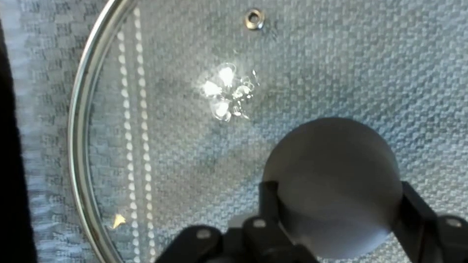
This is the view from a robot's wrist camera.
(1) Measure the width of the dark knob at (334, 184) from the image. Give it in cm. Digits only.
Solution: 5.2
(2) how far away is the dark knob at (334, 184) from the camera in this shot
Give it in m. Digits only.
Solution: 0.146
